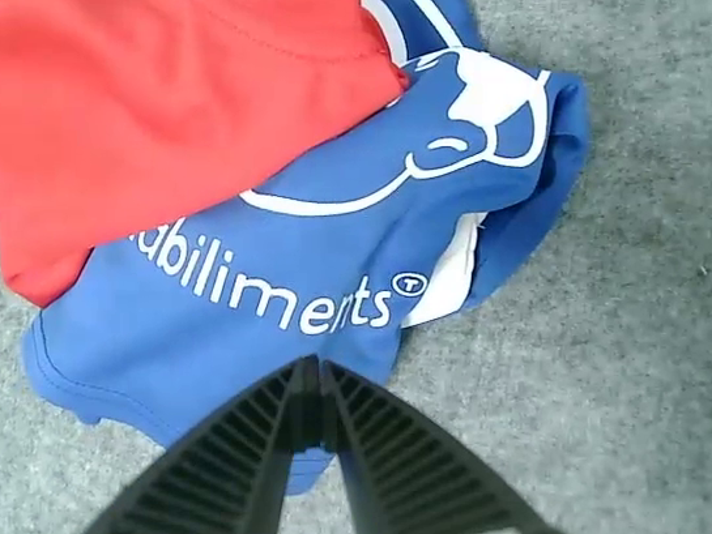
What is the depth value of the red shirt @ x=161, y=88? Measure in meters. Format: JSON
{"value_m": 0.185}
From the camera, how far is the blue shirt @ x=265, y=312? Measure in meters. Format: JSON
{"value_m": 0.188}
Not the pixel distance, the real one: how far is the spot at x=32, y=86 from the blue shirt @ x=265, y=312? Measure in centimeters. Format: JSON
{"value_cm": 12.2}
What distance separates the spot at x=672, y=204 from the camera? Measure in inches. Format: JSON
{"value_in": 9.3}
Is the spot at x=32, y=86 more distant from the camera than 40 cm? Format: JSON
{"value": false}
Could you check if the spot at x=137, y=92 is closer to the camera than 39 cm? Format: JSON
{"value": true}
